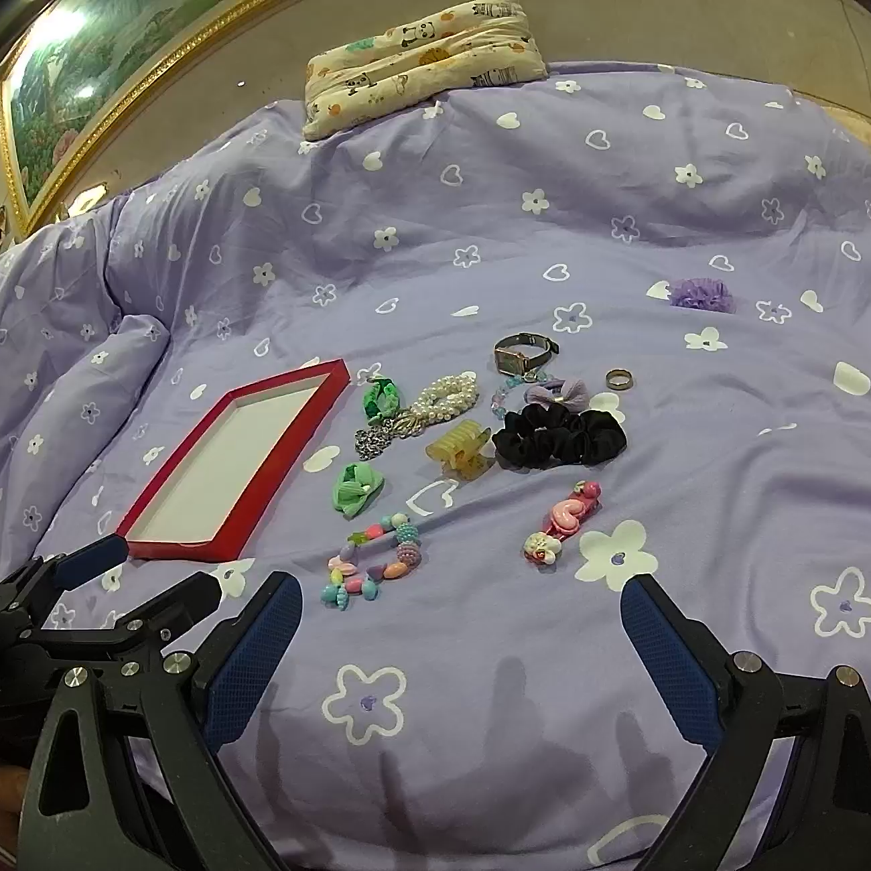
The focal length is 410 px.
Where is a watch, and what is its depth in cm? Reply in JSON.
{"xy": [508, 361], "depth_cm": 38.1}
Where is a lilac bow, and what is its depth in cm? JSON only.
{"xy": [571, 394], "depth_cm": 31.0}
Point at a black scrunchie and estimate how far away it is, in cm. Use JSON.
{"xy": [541, 433], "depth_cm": 27.5}
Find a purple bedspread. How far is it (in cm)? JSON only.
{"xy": [798, 482], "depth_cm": 18.4}
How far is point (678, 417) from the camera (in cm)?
27.1
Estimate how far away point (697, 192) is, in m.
0.432
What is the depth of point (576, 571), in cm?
20.0
